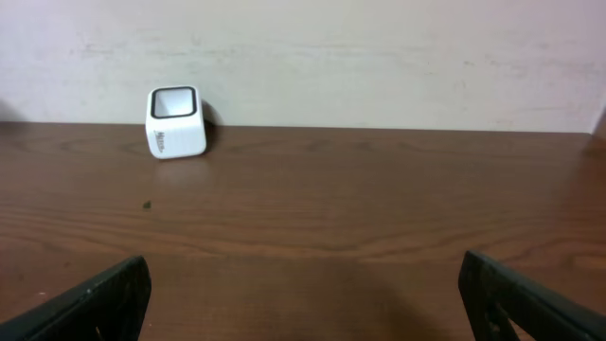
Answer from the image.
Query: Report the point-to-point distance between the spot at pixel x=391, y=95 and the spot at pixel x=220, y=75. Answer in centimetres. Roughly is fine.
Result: 32
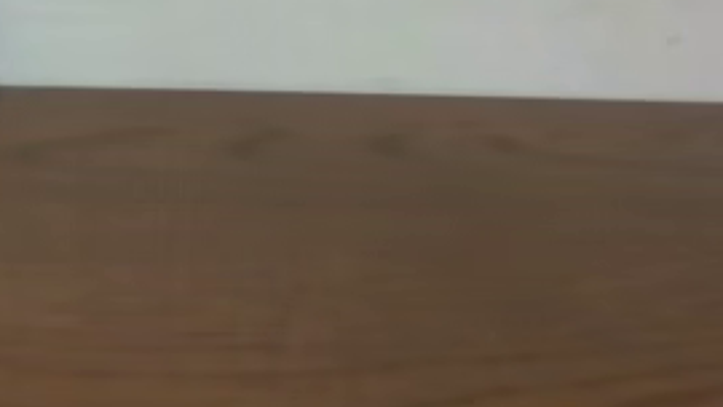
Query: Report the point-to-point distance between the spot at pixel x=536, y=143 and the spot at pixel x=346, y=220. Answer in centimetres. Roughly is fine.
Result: 16
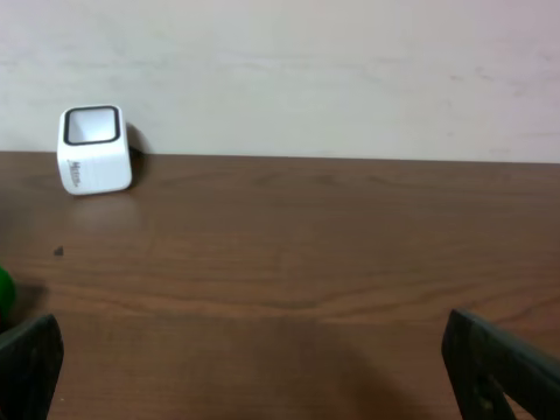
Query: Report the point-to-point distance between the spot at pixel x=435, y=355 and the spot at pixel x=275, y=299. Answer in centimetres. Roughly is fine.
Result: 13
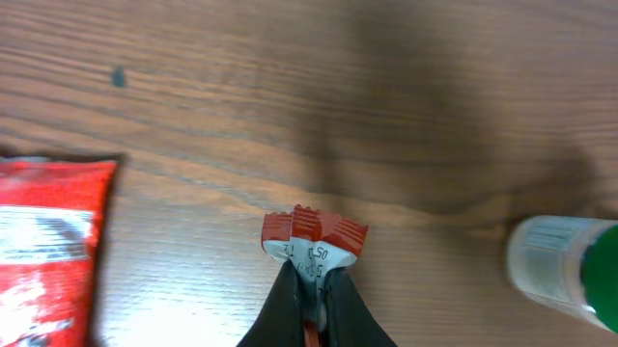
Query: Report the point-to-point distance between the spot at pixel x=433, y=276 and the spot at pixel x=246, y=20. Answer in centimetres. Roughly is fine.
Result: 24
